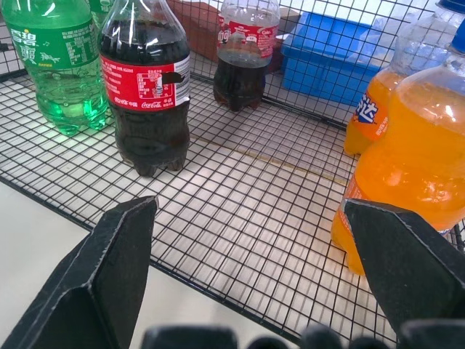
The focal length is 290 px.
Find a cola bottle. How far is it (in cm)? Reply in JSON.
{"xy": [142, 41], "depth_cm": 19.1}
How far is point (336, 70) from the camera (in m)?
0.387
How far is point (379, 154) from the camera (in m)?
0.165
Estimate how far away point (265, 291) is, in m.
0.190
